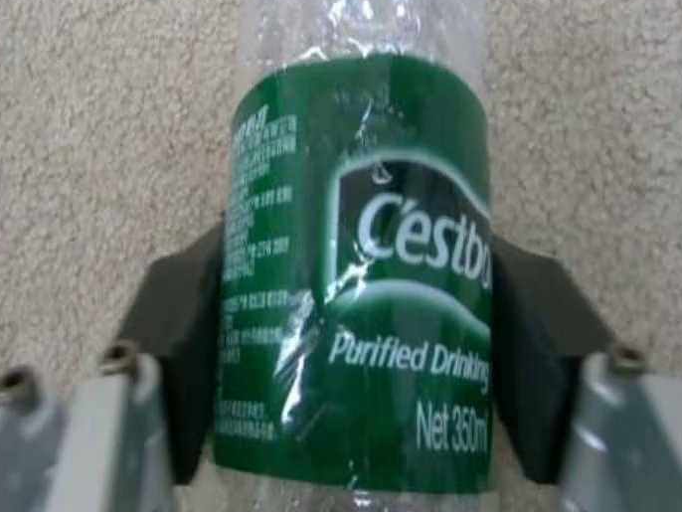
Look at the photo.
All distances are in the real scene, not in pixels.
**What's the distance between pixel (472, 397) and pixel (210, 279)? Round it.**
about 2 inches

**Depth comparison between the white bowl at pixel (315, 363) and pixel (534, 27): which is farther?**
I can't tell, because I don't see any white bowl.

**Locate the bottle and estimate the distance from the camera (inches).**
(362, 275), 3 inches

